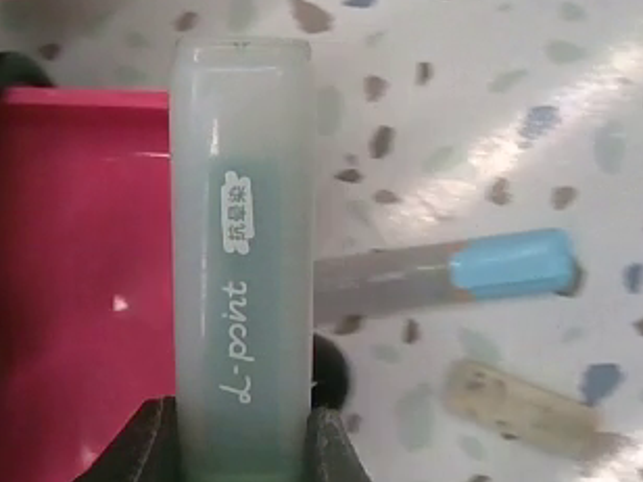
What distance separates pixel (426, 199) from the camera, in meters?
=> It's roughly 0.331 meters from the lens.
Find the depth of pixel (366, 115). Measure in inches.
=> I'd say 13.3 inches.
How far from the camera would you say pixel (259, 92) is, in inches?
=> Somewhere near 4.9 inches.
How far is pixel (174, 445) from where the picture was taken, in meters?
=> Roughly 0.121 meters from the viewpoint.
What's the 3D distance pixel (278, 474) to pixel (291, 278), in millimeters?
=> Roughly 33 millimeters.
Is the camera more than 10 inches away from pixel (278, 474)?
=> No
